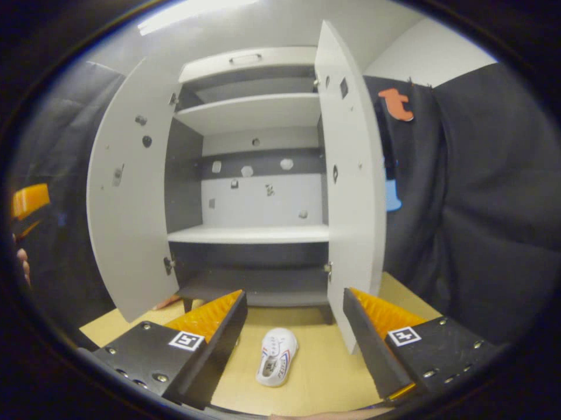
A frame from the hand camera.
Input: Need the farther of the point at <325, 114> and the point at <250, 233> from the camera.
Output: the point at <250, 233>
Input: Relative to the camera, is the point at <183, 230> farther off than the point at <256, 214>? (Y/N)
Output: N
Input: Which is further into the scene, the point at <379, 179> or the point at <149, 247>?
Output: the point at <149, 247>
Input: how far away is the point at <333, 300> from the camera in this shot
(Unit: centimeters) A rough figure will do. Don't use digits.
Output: thirty-nine centimetres
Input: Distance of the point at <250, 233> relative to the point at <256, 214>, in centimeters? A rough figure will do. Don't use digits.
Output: twenty-three centimetres
